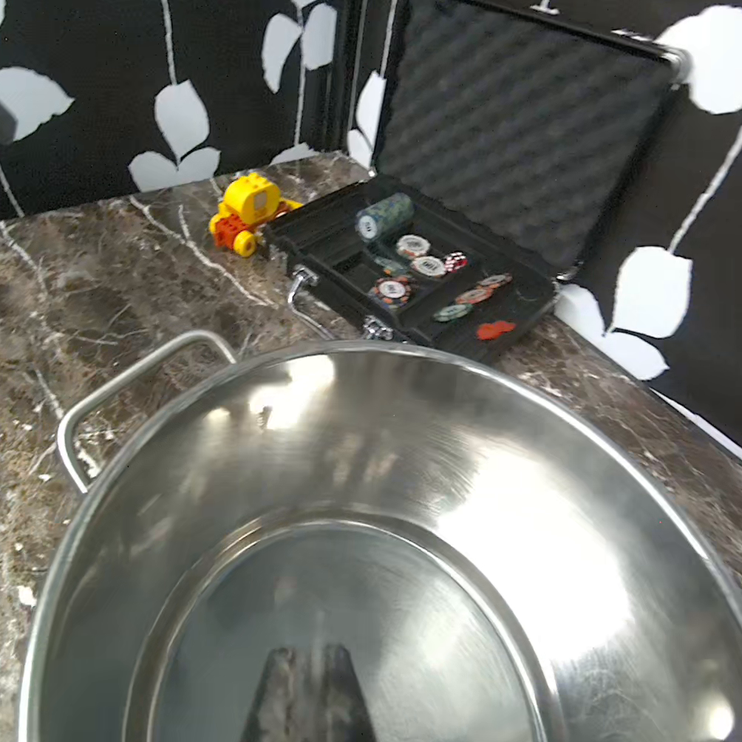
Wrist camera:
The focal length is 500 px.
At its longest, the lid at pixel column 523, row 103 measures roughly 12 inches.
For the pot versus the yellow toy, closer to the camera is the pot.
